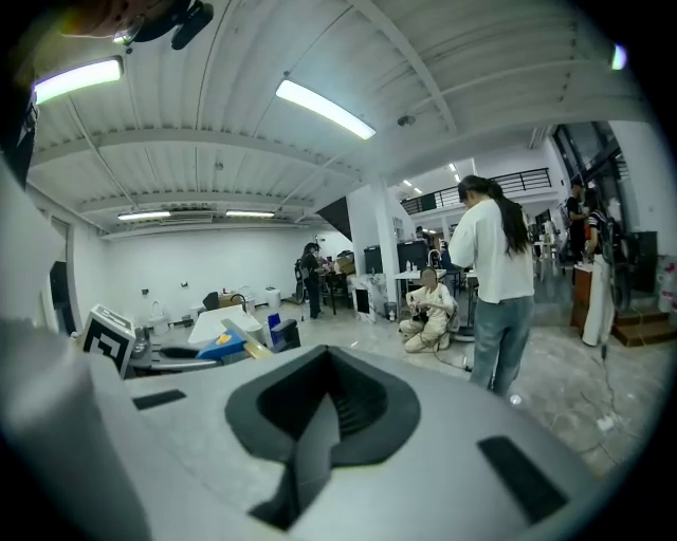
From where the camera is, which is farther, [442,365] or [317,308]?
[317,308]

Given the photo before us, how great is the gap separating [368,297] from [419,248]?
1201 millimetres

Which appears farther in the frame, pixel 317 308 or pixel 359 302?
pixel 317 308

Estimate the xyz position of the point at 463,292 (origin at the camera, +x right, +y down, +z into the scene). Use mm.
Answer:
(2456, 420, 2448)

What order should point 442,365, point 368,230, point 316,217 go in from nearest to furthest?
point 442,365 < point 368,230 < point 316,217

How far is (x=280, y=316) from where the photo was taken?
352.1 centimetres

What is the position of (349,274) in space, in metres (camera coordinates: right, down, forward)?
(0.423, 0.108, 3.683)

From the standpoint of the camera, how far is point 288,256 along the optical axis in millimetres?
4973

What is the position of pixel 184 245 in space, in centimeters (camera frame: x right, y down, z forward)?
(-380.8, -62.3, 325.9)

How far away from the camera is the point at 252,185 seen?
8.943 ft

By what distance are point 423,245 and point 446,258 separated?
0.466m

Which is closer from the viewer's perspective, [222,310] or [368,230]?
[222,310]

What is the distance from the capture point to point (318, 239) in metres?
5.194

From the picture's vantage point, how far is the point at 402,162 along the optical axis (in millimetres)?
2169

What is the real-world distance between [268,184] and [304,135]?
1425mm

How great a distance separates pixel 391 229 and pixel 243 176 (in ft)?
9.114

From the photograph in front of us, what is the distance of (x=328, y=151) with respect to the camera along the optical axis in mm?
2142

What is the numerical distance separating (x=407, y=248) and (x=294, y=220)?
11.654 feet

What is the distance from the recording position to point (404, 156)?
6.953 ft

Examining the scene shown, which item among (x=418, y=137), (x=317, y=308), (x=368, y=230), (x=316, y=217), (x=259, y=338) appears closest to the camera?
(x=259, y=338)

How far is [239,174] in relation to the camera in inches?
90.23

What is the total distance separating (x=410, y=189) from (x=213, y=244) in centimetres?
676.5

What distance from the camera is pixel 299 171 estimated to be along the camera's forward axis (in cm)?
259.4
